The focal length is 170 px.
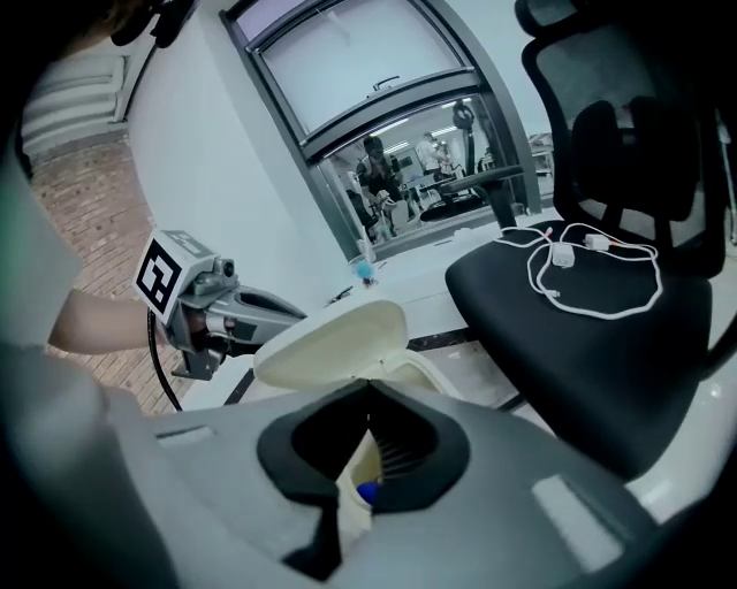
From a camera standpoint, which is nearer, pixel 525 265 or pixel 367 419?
pixel 367 419

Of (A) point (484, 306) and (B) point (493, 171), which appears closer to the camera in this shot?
(A) point (484, 306)

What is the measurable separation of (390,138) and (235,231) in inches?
31.11

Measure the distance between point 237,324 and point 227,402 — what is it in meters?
1.419

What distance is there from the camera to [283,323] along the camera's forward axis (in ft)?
0.527

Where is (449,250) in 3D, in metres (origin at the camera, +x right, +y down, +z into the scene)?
(0.317, -0.176, 0.651)

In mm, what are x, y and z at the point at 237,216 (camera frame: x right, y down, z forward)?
(-516, -301, 547)

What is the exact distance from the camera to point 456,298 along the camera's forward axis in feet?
1.164

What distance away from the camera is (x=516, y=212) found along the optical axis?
633 millimetres

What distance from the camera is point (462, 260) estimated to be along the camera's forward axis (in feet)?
1.283

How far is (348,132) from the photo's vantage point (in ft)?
1.934

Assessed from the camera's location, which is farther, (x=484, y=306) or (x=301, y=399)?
(x=484, y=306)

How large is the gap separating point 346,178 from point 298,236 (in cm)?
43.6

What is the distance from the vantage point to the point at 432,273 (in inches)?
22.59

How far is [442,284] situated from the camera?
584 millimetres

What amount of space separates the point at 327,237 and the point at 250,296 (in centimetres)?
63.6

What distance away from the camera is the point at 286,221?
560 millimetres
